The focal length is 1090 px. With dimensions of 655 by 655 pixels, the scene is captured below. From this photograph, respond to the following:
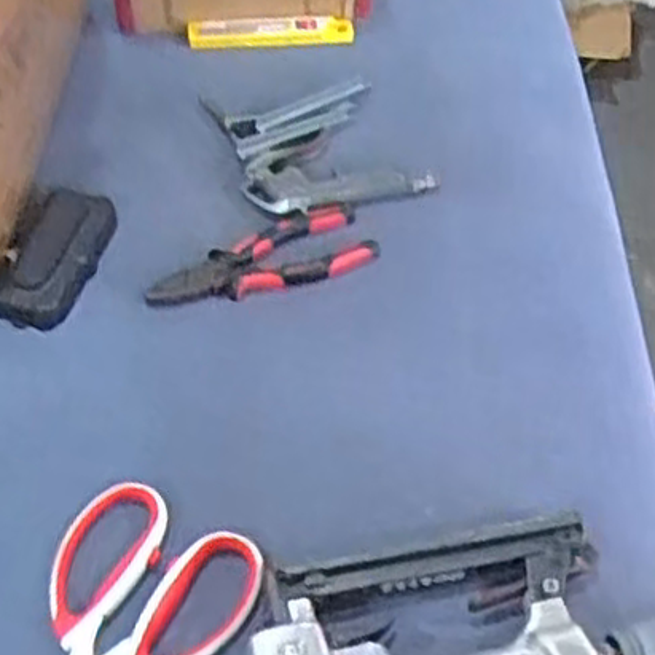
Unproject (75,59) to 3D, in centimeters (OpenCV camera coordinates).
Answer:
(-19.1, -20.3, 82.3)

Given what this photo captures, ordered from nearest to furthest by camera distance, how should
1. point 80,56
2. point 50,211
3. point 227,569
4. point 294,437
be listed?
point 227,569
point 294,437
point 50,211
point 80,56

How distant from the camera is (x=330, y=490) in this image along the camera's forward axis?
643mm

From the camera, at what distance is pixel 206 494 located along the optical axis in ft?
2.055

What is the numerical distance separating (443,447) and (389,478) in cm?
4.5

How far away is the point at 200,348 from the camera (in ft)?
2.257

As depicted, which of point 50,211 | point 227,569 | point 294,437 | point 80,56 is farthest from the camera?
point 80,56

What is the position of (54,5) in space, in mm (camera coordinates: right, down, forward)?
(-193, -227, 765)

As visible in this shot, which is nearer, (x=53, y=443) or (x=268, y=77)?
(x=53, y=443)

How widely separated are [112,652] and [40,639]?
0.130 feet

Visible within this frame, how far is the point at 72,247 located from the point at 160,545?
0.223 metres

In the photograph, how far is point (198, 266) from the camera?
0.726 m

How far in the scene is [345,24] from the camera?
0.906 m

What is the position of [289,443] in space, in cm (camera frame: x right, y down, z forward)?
(-2.3, 7.0, 65.7)

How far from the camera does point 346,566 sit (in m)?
0.580

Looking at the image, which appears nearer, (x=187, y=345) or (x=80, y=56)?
(x=187, y=345)

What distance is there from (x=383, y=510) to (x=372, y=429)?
0.059 metres

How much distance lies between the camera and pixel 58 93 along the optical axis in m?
0.769

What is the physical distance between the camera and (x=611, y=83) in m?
2.076

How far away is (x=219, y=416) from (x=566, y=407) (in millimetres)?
225

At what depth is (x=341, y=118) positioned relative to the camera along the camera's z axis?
0.821m

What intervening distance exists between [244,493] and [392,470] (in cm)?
9.3
